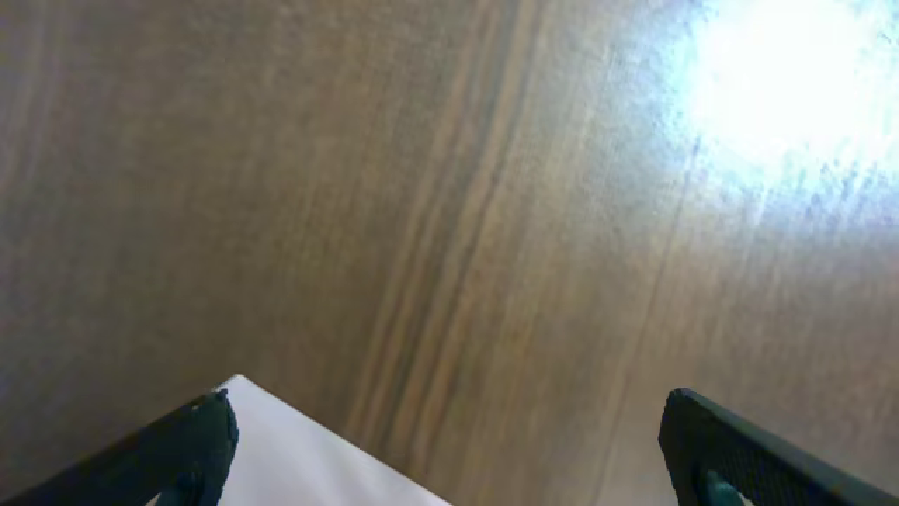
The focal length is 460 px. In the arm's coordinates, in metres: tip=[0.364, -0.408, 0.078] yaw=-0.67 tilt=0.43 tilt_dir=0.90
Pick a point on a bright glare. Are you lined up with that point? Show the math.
Bright glare: pixel (794, 82)
Going straight down, the gripper lands at: (448, 334)
Offset right in the image ≈ 0.133 m
Offset up in the image ≈ 0.099 m
Image right, in the arm's axes = (cos(yaw), sin(yaw)) = (cos(-0.67), sin(-0.67)) = (0.784, -0.621)
Image up, in the arm's axes = (-sin(yaw), cos(yaw)) = (0.621, 0.784)
Move = offset right · image right + offset up · image up = 0.133 · (0.784, -0.621) + 0.099 · (0.621, 0.784) = (0.166, -0.005) m
New position = tip + move = (0.364, -0.408) + (0.166, -0.005) = (0.530, -0.413) m
Length of the move = √(0.166² + (-0.005)²) = 0.166 m
Lined up (within 0.02 m)? 0.166 ≥ 0.02, so no
